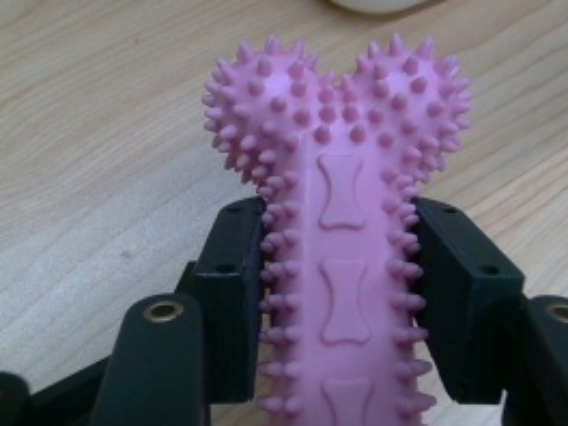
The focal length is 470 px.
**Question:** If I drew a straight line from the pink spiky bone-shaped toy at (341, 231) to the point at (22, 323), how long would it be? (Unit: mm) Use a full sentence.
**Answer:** The direct distance between the pink spiky bone-shaped toy at (341, 231) and the point at (22, 323) works out to 106 mm.

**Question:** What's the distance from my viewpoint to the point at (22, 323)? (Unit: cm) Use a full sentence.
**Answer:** The point at (22, 323) sits 13 cm from the camera.

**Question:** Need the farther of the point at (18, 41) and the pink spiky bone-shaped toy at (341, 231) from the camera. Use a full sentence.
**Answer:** Seen from the camera, of the point at (18, 41) and the pink spiky bone-shaped toy at (341, 231) the further one is the point at (18, 41).

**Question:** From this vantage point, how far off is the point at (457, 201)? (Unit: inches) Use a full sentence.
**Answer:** The point at (457, 201) sits 6 in from the camera.

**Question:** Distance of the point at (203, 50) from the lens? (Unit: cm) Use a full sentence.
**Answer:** Looking through the camera, the point at (203, 50) is about 18 cm away.

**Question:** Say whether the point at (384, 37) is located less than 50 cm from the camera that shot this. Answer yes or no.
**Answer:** Yes

